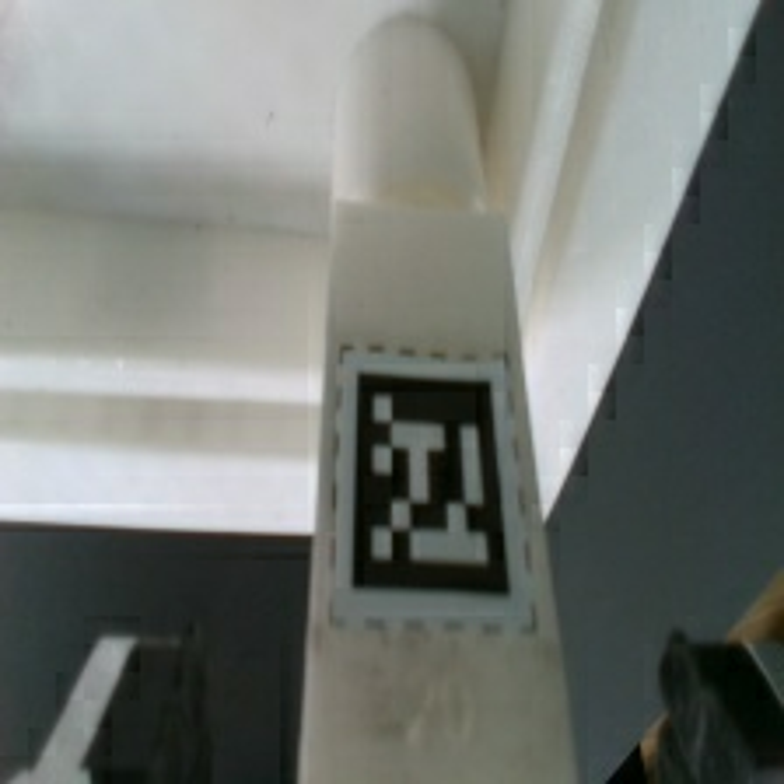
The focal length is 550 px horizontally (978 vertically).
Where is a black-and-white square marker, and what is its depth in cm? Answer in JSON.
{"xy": [428, 512], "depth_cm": 7.5}
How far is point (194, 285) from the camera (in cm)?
13.0
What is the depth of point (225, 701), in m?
0.275
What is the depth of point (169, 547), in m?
0.207
